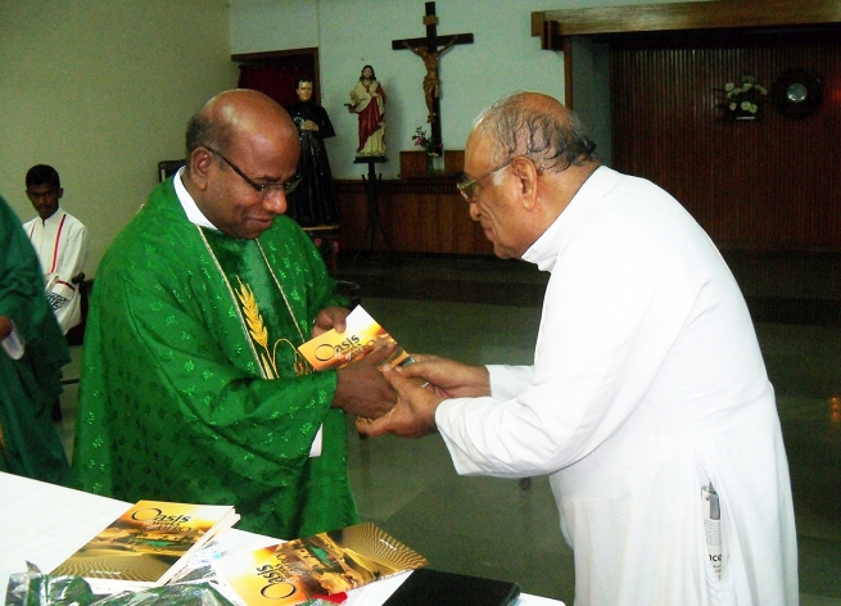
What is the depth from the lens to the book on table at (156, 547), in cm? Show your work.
Edge pixels: (50, 574), (239, 516)
Actual size across the line of sight ≈ 33.6 cm
Size in the image = sqrt((239 - 50)^2 + (574 - 516)^2) = 198 px
Focal length ≈ 950 px
Distance = focal length * actual size / size in the image = 950 * 33.6 / 198 = 161.2 cm
